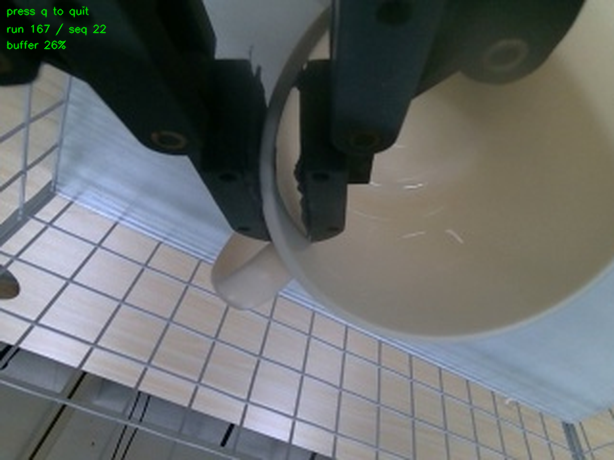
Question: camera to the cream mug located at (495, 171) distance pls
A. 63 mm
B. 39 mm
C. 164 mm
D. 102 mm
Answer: C. 164 mm

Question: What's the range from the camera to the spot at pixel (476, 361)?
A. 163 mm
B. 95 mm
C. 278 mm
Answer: C. 278 mm

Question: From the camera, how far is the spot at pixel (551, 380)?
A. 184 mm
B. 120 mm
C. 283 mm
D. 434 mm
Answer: C. 283 mm

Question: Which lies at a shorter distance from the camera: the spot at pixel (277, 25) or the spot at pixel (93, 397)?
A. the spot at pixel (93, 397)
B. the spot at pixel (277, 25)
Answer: B. the spot at pixel (277, 25)

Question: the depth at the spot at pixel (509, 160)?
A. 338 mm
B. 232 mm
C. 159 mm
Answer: C. 159 mm

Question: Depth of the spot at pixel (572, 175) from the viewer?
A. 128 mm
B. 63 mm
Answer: A. 128 mm

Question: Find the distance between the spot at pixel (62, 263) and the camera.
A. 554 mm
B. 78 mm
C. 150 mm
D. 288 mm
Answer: D. 288 mm

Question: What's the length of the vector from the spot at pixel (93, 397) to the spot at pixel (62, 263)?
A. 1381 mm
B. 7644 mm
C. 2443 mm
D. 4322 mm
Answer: A. 1381 mm

